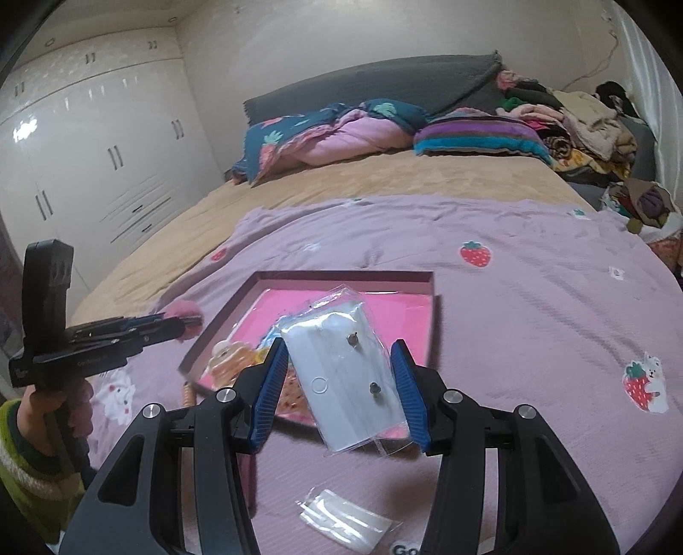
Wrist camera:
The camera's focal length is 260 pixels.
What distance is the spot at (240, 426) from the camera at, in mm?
roughly 64 millimetres
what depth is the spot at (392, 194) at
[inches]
roughly 27.8 inches
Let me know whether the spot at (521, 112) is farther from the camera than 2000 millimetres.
no
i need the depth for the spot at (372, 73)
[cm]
roughly 150.6 centimetres
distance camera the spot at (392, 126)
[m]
roughly 1.088 metres
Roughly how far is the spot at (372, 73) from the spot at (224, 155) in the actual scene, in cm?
roughly 183.8 centimetres
